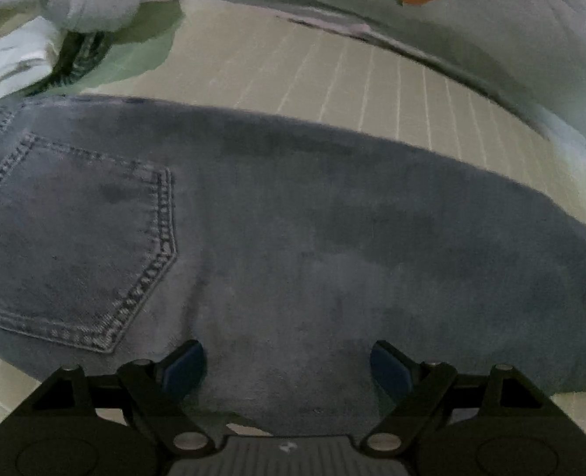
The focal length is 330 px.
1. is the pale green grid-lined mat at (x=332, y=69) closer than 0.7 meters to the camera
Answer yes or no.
yes
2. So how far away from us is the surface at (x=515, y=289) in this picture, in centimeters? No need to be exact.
It's about 22 centimeters away.
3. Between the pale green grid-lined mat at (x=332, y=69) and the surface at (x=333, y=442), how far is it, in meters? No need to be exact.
Just about 0.37 meters.
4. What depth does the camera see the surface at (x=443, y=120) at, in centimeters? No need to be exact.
About 34 centimeters.
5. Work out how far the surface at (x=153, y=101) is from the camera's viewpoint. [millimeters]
Maybe 219 millimeters.
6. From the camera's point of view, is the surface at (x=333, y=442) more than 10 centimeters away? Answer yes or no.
no
